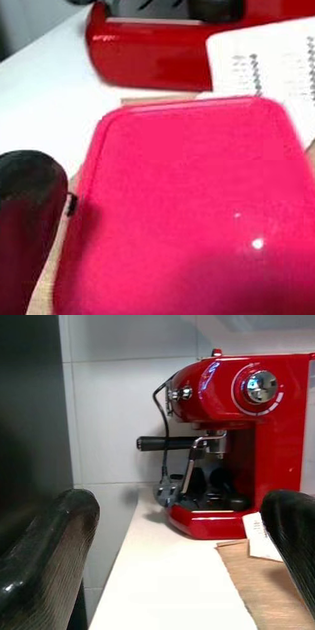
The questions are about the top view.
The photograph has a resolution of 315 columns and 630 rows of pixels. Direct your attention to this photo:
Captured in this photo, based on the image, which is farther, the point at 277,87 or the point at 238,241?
the point at 277,87

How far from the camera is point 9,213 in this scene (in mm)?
77

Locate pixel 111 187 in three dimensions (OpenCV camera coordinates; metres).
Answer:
(-0.011, 0.008, 0.132)

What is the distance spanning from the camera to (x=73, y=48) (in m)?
0.414

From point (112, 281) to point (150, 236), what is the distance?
0.046ft

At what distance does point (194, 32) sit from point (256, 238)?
0.699 feet

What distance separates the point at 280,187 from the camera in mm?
125

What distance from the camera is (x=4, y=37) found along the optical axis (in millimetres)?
632

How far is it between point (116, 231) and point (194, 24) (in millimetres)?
218

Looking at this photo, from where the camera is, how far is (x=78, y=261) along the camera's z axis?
0.372 ft

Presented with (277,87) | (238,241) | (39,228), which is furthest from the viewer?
(277,87)

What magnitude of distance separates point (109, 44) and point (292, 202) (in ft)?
0.759

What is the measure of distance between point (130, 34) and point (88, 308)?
0.242 meters

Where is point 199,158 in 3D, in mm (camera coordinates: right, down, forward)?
(12, 0, 137)

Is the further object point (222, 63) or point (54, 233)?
point (222, 63)

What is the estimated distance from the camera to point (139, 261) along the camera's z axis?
4.35 inches

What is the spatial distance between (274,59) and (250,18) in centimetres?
2.9

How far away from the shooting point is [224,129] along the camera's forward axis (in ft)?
0.479

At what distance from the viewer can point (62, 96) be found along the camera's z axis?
34.4 cm

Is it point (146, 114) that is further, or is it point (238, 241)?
point (146, 114)

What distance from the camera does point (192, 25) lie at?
309mm

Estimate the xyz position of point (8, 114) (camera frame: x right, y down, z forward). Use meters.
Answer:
(-0.096, -0.028, 0.334)

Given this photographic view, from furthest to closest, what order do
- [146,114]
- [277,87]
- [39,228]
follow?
1. [277,87]
2. [146,114]
3. [39,228]
